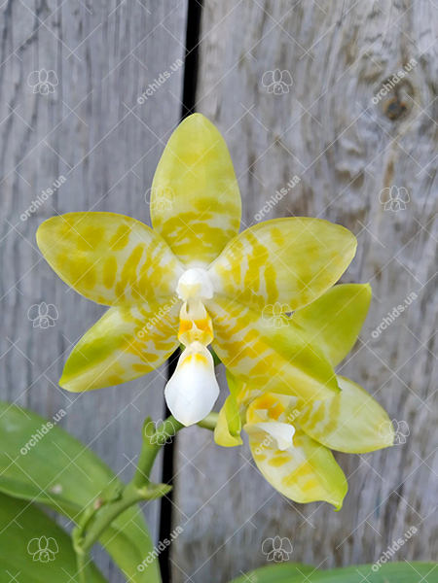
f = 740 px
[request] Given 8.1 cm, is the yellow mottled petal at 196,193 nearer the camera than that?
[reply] no
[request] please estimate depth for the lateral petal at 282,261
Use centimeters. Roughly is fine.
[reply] Roughly 14 cm.
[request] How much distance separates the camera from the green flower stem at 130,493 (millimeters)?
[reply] 161 mm or so.
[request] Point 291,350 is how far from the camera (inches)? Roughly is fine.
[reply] Roughly 6 in.
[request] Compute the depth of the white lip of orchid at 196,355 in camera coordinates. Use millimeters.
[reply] Looks like 142 mm.
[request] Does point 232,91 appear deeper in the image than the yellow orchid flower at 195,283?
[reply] yes
